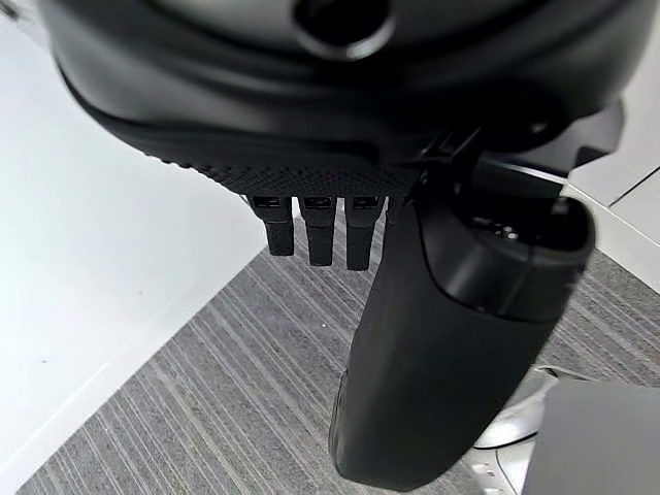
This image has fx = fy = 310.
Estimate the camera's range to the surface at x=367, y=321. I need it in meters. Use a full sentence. The estimated depth of the surface at x=367, y=321 from the camera is 0.093 m.
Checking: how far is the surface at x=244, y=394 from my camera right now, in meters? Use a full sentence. The range from the camera to the surface at x=244, y=394 is 0.580 m.
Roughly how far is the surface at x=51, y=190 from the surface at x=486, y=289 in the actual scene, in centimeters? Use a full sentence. The straight-line distance between the surface at x=51, y=190 and the surface at x=486, y=289 is 41.3 cm.
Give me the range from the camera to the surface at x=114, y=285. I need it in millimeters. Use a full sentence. The distance from the camera to the surface at x=114, y=285 is 450 mm.
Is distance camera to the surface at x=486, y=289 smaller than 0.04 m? no
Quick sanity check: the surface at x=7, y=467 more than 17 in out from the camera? yes
